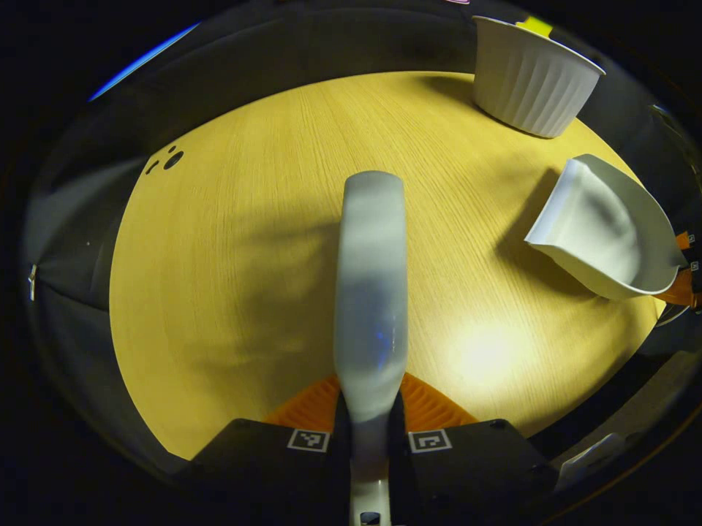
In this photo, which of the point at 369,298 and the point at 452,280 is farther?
the point at 452,280

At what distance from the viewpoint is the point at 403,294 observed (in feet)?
0.322

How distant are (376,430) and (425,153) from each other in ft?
0.846

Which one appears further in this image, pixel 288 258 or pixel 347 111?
pixel 347 111

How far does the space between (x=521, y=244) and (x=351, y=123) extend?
0.239 metres

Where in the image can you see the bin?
(531, 76)

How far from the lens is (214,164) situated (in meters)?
0.248

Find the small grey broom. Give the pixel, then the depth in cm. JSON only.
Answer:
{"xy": [371, 293], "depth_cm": 9.6}

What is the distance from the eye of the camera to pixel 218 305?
183mm

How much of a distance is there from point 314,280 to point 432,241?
0.098 metres

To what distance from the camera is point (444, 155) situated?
0.201m

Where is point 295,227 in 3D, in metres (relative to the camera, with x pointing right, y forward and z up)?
(-0.048, 0.195, 0.035)

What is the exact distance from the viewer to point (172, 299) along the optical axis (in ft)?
0.629

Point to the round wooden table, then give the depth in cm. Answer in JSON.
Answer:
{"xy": [228, 256], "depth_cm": 19.7}

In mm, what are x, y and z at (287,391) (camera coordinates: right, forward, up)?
(-52, 152, -114)

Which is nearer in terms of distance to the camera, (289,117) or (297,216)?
(297,216)

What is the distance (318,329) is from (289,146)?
0.736 feet

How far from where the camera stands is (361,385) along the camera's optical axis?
0.089 meters

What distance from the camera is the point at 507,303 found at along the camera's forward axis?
150 millimetres

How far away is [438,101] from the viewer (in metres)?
0.239
